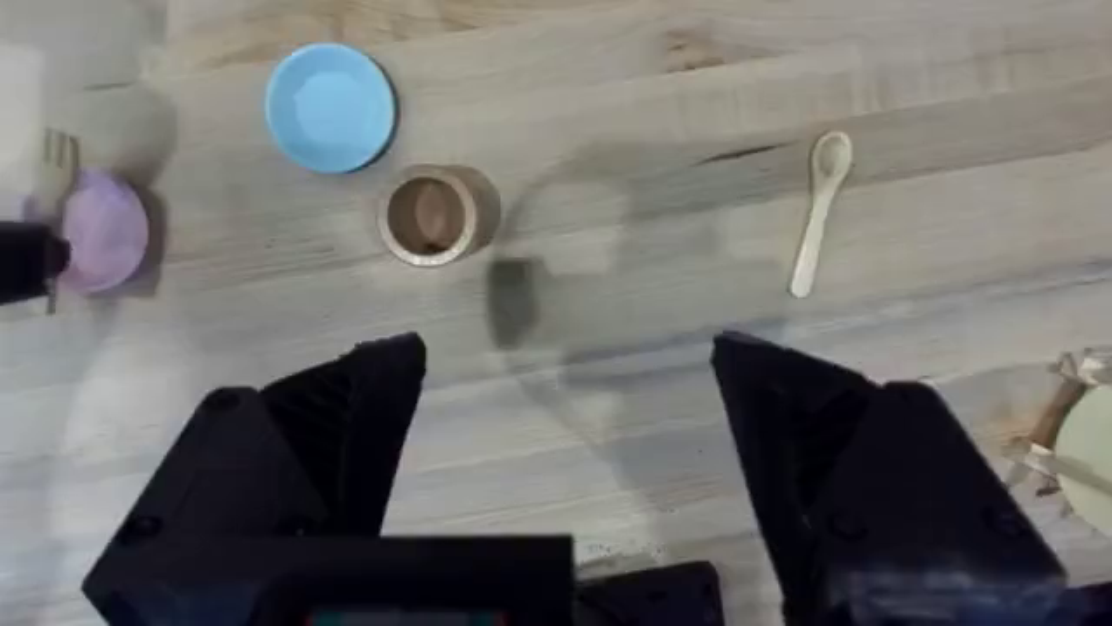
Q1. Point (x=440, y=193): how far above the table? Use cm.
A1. 4.2

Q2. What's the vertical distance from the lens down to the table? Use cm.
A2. 42.3

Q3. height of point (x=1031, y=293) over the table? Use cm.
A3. 0.0

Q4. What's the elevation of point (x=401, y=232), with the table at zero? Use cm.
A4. 4.9

